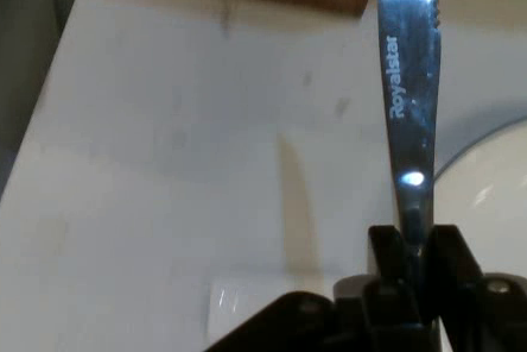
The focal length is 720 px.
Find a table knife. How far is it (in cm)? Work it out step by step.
Location: (406, 71)
Edges: (383, 77), (438, 74)
Span in pixels = sqrt((438 - 383)^2 + (77 - 74)^2) = 55 px
Real span: about 1.3 cm
Depth = focal length * real span / span in pixels = 720 * 1.3 / 55 = 17.0 cm
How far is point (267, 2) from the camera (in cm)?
44.3
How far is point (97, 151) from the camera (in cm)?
42.1
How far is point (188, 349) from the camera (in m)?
0.369
